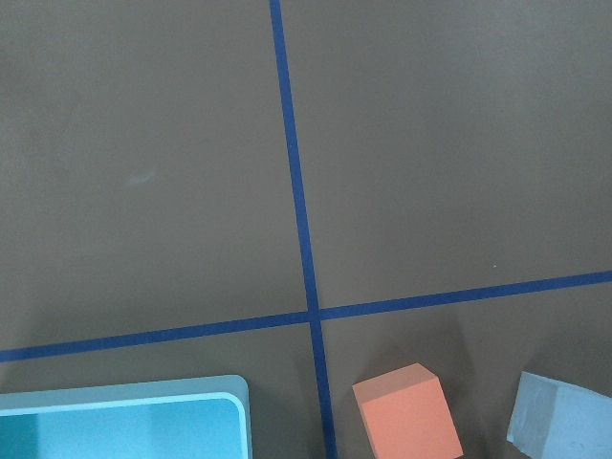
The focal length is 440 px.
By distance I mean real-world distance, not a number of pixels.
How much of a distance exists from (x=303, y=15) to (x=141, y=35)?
0.154 m

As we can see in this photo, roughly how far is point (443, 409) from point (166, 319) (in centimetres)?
24.1

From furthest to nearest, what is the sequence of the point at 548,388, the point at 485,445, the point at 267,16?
the point at 267,16, the point at 485,445, the point at 548,388

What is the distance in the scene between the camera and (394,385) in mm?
353

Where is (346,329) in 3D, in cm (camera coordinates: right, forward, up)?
(3.6, 39.6, -8.7)

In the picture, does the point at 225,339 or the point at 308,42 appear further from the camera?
the point at 308,42

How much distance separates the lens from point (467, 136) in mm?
415

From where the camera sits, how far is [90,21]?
41.5 cm

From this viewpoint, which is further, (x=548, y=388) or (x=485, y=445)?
(x=485, y=445)

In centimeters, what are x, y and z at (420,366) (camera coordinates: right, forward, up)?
(9.8, 38.1, -11.6)

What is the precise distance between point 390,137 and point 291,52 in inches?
4.85

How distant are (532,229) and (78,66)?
1.462 ft

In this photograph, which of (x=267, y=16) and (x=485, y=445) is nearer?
(x=485, y=445)

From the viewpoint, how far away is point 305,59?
41.7 centimetres

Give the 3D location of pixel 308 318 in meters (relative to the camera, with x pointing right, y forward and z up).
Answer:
(0.002, 0.396, -0.078)

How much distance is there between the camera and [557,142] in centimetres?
41.7

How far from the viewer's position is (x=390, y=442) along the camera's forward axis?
1.091 feet

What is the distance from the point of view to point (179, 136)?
40.7cm

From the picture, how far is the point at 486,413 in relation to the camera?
15.48 inches

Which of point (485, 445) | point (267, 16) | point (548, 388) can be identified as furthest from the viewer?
point (267, 16)

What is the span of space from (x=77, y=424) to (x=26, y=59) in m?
0.333

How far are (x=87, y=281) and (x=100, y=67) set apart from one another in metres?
0.198

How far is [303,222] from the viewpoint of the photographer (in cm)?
40.4
